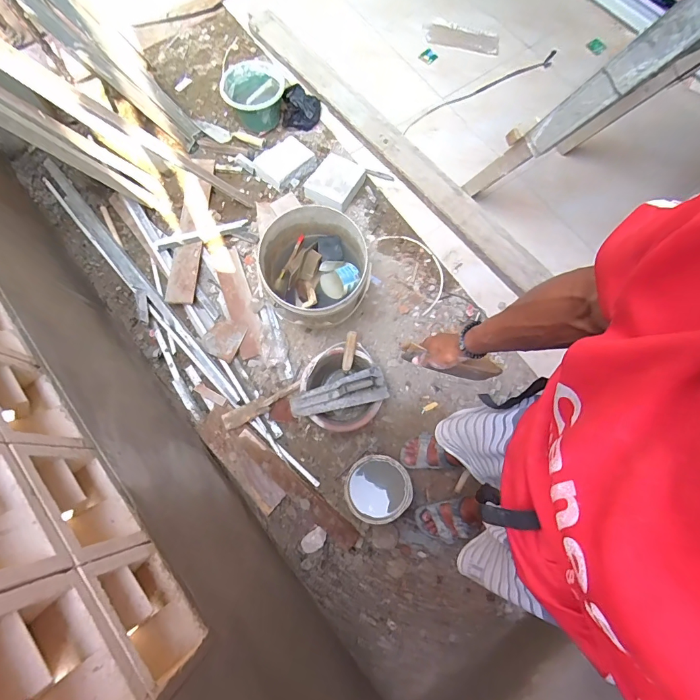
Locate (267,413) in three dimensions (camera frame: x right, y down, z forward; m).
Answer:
(-0.261, 0.202, 1.277)

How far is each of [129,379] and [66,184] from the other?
2.910 ft

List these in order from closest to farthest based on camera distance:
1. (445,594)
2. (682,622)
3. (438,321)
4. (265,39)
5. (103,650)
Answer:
(682,622), (103,650), (445,594), (438,321), (265,39)

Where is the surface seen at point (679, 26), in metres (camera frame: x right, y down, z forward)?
(0.532, -0.521, 0.648)

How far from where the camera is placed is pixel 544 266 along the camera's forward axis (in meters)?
1.39

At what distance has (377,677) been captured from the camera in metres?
1.08

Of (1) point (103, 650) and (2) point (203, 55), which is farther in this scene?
(2) point (203, 55)

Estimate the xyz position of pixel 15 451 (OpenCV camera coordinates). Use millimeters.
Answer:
(-459, 139, 552)

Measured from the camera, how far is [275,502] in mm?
1235

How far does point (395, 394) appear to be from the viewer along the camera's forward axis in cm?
131.9

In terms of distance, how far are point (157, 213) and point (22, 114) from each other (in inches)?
18.09

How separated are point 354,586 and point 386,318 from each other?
32.59 inches

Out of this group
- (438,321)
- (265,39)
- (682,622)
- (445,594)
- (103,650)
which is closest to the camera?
(682,622)

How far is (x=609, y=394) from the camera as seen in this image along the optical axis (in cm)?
24.3

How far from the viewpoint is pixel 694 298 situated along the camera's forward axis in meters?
0.21

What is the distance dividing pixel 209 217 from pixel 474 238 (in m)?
0.94

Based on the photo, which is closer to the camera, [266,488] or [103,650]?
[103,650]

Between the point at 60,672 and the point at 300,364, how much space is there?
0.97m

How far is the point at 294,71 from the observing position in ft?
5.28

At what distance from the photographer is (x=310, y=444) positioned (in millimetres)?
1289

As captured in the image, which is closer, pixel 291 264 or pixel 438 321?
pixel 291 264

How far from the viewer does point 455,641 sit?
1128 mm

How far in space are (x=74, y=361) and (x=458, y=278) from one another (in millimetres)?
1160
